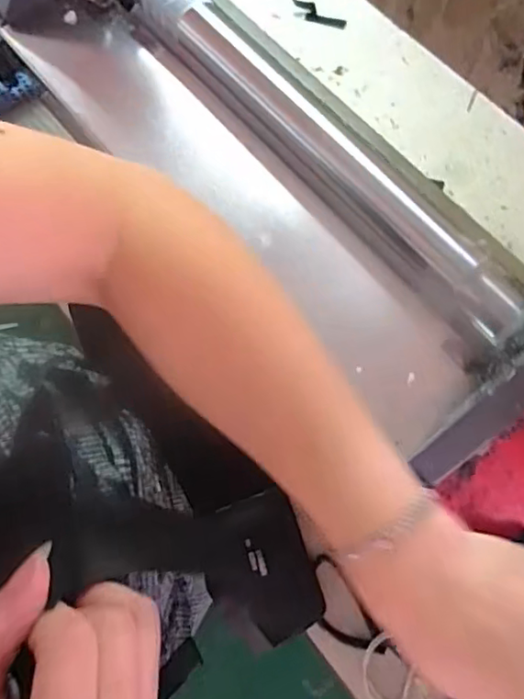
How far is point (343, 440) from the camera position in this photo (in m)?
0.242

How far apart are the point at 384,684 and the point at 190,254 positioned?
1.504 feet

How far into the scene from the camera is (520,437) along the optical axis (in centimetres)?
32.8

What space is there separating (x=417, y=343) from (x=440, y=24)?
2.698 ft

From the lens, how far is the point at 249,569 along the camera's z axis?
55.5cm

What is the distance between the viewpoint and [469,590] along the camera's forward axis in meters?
0.234

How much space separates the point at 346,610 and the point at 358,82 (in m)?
0.595

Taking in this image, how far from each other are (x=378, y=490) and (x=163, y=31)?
430 millimetres

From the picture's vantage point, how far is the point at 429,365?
383mm

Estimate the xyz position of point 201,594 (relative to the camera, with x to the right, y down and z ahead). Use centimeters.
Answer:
(-6.7, 27.5, 69.9)

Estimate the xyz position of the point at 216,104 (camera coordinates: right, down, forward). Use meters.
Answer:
(-0.038, -0.207, 0.454)

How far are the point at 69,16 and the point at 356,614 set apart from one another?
594 mm

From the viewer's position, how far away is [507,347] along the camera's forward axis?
0.342 metres

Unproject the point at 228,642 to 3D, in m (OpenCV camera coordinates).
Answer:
(-0.063, 0.603, 1.288)

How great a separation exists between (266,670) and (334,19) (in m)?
1.240

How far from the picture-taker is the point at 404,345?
0.390 meters

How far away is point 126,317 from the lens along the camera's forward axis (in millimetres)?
244

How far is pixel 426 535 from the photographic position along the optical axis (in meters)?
0.239
